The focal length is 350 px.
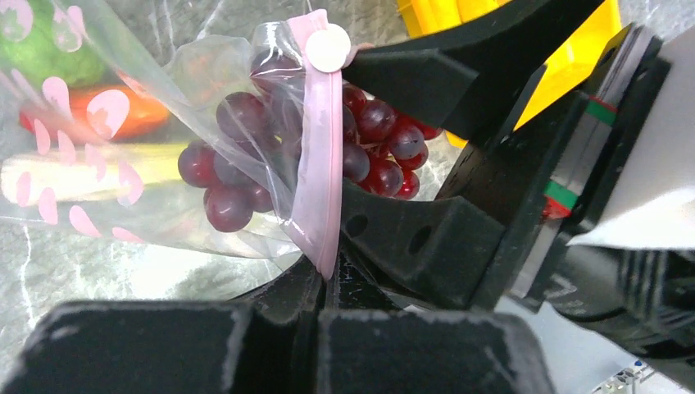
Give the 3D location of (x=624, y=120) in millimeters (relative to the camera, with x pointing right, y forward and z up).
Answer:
(66, 82, 19)

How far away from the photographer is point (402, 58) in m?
0.144

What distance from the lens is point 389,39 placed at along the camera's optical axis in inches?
15.56

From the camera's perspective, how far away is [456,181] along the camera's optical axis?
6.11 inches

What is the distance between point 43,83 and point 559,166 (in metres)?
0.380

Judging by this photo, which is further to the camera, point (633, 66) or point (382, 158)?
point (382, 158)

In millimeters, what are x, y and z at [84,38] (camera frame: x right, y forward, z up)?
(-222, 296, 135)

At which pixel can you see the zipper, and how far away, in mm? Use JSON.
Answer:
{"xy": [315, 148], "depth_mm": 130}

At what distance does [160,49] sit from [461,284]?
35.6cm

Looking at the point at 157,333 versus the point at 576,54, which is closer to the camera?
the point at 157,333

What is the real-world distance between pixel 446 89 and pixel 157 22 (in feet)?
0.985

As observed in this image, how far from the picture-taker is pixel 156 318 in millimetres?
33

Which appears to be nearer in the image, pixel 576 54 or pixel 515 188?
pixel 515 188

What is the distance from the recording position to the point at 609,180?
0.264 ft

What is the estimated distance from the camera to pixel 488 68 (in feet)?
0.423

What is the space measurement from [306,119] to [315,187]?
0.027 meters

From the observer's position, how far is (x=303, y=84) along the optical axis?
0.449 ft

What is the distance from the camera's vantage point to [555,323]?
599 mm
